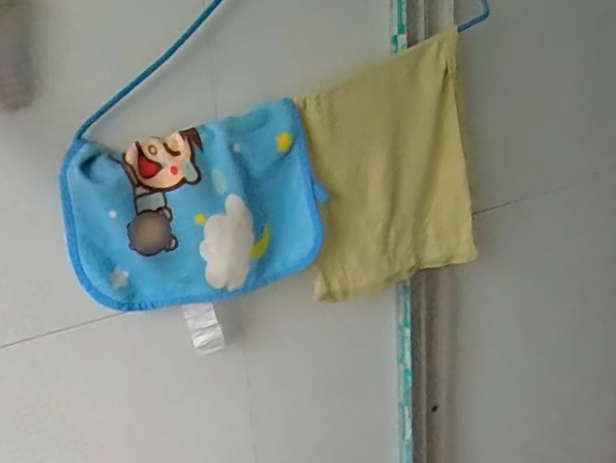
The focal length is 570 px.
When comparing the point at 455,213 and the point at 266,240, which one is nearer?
the point at 266,240

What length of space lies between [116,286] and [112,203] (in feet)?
0.280

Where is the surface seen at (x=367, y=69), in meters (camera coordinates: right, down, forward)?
(0.061, -0.167, 0.581)

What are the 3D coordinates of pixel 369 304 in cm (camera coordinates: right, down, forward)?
(10.0, 11.7, 91.4)

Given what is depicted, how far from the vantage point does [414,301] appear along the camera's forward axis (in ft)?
2.385

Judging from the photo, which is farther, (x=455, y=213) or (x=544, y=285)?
(x=544, y=285)

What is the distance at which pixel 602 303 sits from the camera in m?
1.148

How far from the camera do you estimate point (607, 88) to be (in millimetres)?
1039

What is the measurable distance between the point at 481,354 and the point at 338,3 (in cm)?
100.2

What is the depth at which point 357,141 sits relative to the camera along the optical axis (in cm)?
58.7

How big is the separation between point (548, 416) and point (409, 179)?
35.78 inches

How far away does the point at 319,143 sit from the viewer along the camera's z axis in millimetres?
575

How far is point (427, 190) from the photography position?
653 millimetres

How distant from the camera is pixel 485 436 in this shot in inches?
52.51

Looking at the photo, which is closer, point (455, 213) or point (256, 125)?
point (256, 125)

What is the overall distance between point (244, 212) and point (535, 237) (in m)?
0.956

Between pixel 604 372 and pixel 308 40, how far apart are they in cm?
99.6

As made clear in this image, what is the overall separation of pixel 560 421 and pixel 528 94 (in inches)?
28.93

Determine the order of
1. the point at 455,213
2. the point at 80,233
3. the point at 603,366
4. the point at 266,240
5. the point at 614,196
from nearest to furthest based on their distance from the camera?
1. the point at 80,233
2. the point at 266,240
3. the point at 455,213
4. the point at 614,196
5. the point at 603,366

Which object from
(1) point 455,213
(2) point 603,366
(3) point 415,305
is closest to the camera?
(1) point 455,213

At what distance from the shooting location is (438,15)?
2.064ft

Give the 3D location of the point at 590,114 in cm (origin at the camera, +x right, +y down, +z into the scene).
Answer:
(56.3, -23.4, 109.1)

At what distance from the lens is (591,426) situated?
1.222 metres
